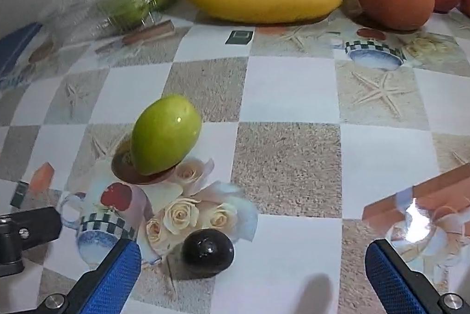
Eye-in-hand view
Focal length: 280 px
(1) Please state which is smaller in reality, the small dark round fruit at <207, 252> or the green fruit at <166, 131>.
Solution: the small dark round fruit
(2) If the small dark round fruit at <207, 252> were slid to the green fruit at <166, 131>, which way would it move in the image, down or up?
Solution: up
